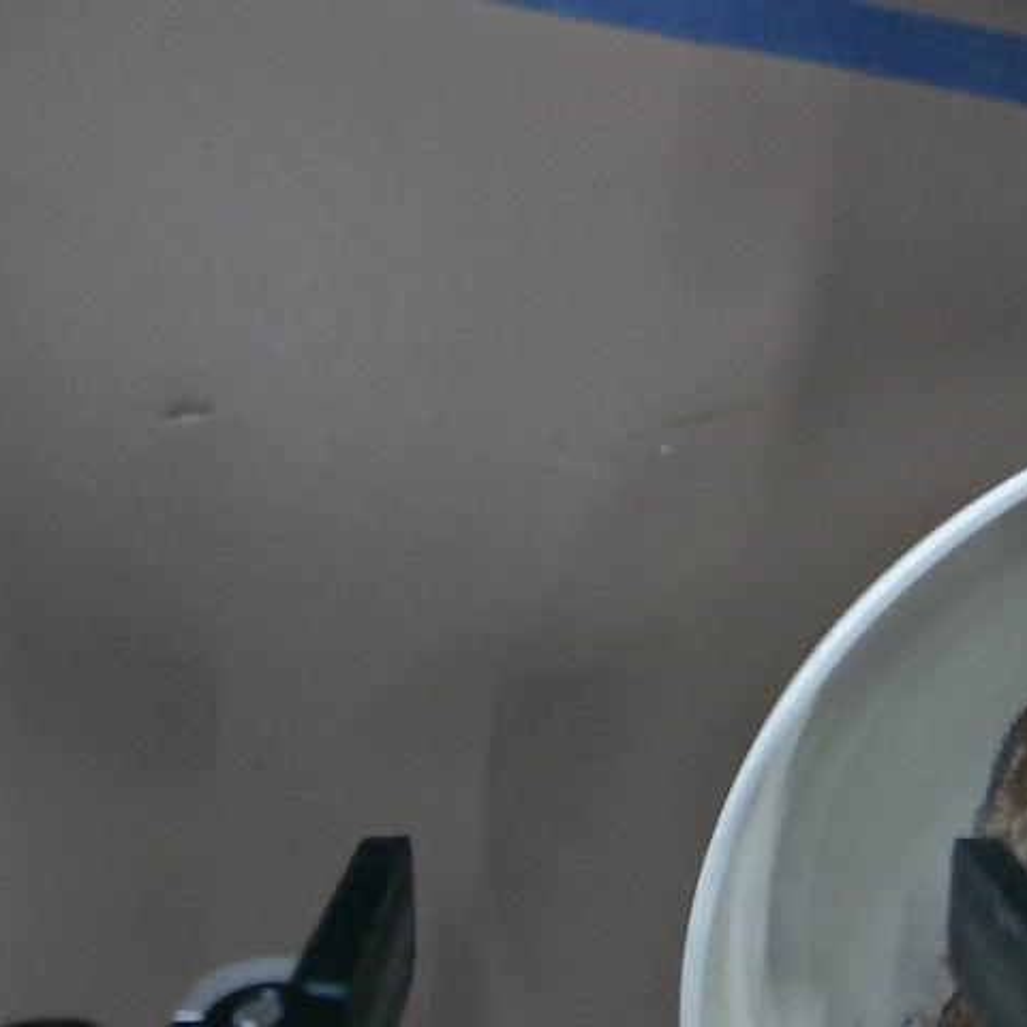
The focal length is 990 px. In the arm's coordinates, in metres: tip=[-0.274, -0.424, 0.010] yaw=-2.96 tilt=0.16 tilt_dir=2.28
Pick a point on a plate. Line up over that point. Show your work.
Plate: pixel (818, 908)
Where the gripper would land: (656, 803)
Offset right in the image ≈ 0.029 m
Offset up in the image ≈ -0.020 m
Image right, in the arm's axes = (cos(yaw), sin(yaw)) = (cos(-2.96), sin(-2.96)) = (-0.984, -0.181)
Image up, in the arm's axes = (-sin(yaw), cos(yaw)) = (0.181, -0.984)
Move = offset right * image right + offset up * image up = 0.029 * (-0.984, -0.181) + (-0.020) * (0.181, -0.984) = (-0.032, 0.014) m
Target = tip + move = (-0.274, -0.424) + (-0.032, 0.014) = (-0.306, -0.410) m
Length of the move = sqrt((-0.032)^2 + 0.014^2) = 0.035 m
Already lined up (within 0.02 m)? 0.035 >= 0.02, so no
